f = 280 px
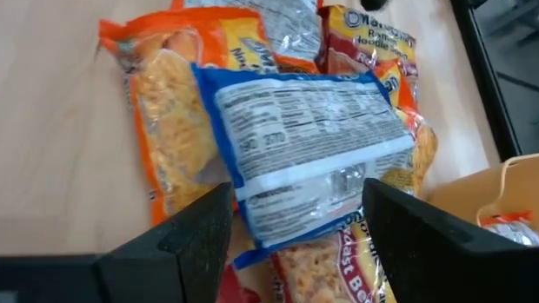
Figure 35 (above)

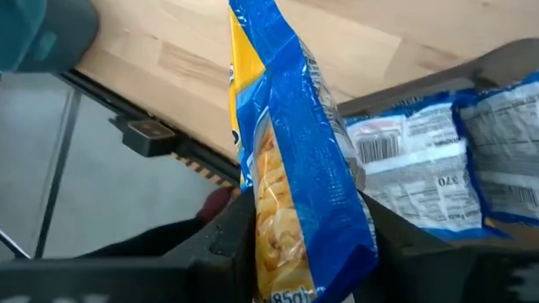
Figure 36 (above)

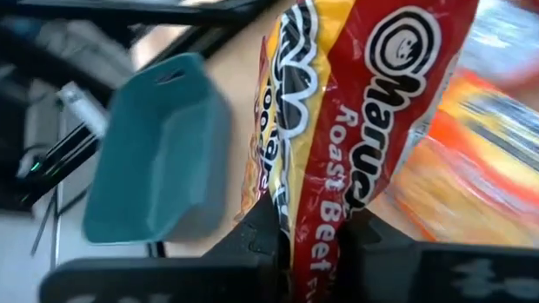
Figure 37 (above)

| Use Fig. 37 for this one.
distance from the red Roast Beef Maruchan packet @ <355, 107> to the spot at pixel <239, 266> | 4.6 centimeters |
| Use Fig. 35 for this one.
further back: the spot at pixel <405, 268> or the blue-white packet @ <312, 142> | the blue-white packet @ <312, 142> |
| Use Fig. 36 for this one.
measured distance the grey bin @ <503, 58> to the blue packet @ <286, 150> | 25.3 centimeters |
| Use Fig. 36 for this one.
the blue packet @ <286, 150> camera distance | 7.5 centimeters |
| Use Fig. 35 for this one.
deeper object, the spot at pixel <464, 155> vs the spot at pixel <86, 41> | the spot at pixel <464, 155> |
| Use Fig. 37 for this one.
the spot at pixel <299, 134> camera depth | 6.6 centimeters |
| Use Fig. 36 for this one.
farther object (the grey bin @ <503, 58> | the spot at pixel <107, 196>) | the spot at pixel <107, 196> |
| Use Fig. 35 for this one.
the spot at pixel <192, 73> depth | 16.5 centimeters |
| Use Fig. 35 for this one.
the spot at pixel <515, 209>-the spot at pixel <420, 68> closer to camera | the spot at pixel <515, 209> |
